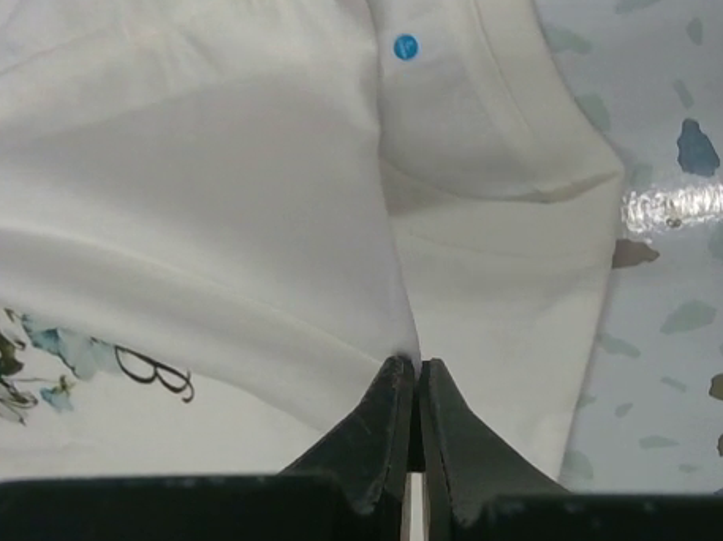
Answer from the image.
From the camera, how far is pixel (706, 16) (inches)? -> 7.3 in.
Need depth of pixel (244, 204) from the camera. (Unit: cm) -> 25.8 cm.
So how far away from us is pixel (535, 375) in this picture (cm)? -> 25.3 cm.
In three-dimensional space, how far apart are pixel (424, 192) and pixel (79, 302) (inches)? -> 6.6 in.
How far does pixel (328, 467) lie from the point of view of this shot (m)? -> 0.082 m.
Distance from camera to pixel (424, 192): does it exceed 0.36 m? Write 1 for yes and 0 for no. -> 0
